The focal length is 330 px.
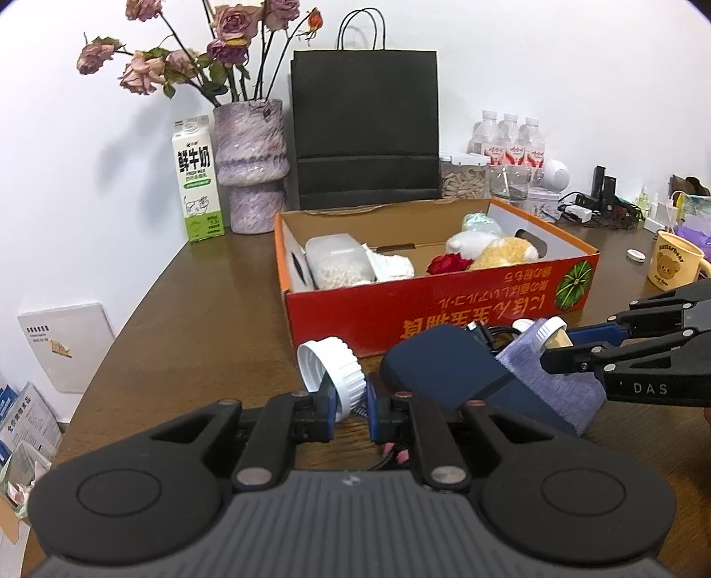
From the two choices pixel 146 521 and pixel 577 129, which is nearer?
pixel 146 521

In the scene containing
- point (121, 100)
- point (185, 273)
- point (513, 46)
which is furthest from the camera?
point (513, 46)

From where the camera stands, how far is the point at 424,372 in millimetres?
202

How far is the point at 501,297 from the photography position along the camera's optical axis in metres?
0.274

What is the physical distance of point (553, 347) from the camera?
8.03 inches

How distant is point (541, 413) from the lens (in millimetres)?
170

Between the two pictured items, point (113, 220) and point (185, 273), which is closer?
point (185, 273)

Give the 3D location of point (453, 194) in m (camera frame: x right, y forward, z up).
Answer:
(0.196, 0.602, 0.201)

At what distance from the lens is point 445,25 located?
20.23 inches

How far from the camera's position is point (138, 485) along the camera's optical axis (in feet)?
0.155

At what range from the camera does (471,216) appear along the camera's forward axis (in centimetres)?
42.3

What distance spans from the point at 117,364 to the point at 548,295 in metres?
0.440

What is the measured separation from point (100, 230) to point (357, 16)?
29.63 inches

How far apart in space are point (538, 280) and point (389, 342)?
6.01 inches

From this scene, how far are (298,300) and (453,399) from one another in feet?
0.401

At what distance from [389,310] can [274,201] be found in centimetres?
41.0

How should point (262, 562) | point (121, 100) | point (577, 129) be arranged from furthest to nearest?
point (577, 129) → point (121, 100) → point (262, 562)

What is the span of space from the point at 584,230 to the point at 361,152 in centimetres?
50.0

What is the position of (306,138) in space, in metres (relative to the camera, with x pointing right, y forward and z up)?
(-0.079, 0.516, 0.272)

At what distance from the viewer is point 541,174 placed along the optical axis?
0.658 m

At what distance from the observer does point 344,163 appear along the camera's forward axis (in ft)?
1.791

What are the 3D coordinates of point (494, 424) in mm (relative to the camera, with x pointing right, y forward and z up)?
(38, 80, -34)

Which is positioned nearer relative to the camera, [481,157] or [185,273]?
[185,273]
